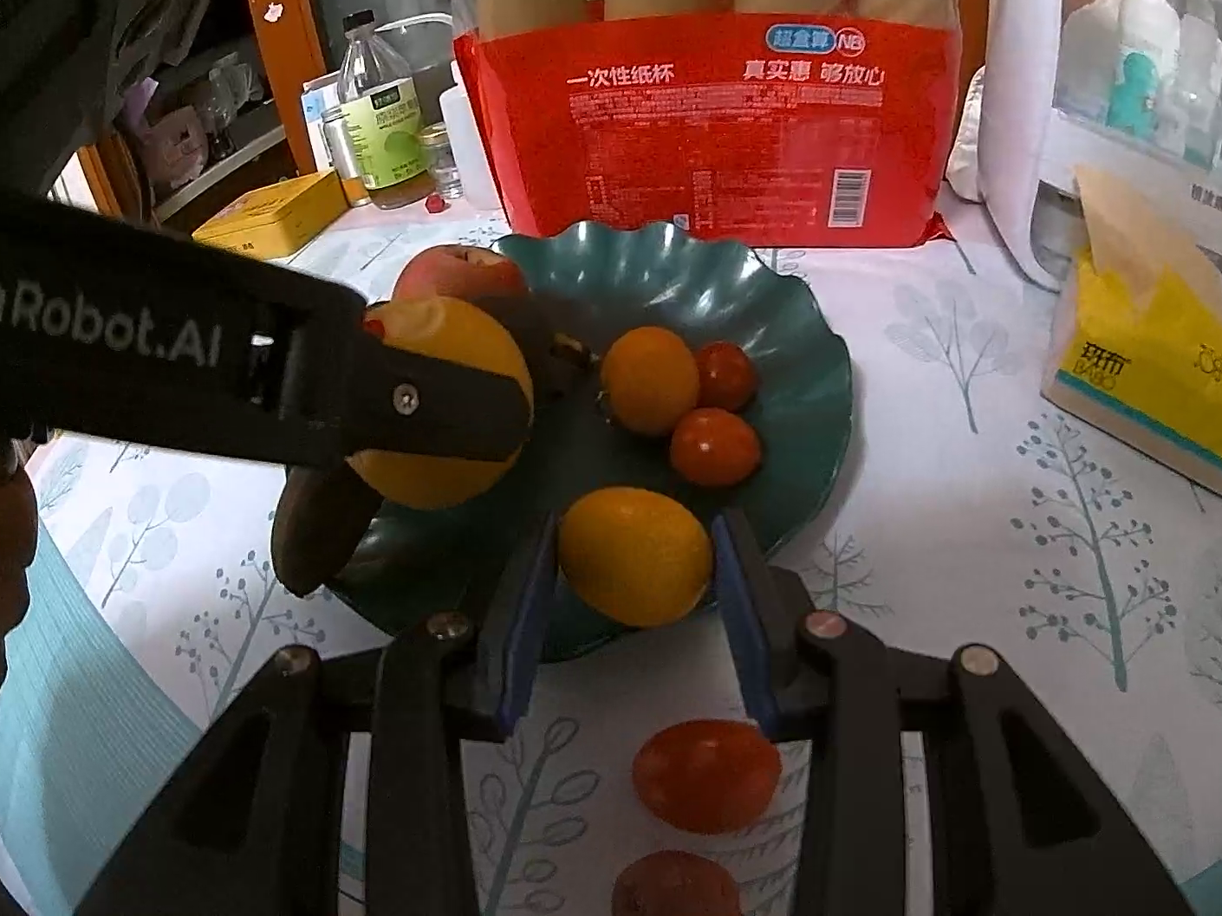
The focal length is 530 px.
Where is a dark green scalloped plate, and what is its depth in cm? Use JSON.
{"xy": [600, 280], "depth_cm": 28.7}
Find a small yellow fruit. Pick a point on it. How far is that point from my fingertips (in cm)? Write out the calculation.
Where the fingertips would meet: at (638, 531), depth ≈ 12.9 cm
Small yellow fruit: at (633, 554), depth ≈ 10.7 cm
Forward = object depth - fingertip depth = 10.7 - 12.9 = -2.2 cm
Right of the fingertips ≈ -0.1 cm
Down from the fingertips ≈ -0.1 cm
Distance = √(forward² + right² + down²) = √((-2.2)² + (-0.1)² + (-0.1)²) = 2.2 cm
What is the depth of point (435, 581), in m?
0.160
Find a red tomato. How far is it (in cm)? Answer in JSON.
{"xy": [706, 776], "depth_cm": 9.8}
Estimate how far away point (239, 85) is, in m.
1.064
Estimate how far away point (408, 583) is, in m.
0.157
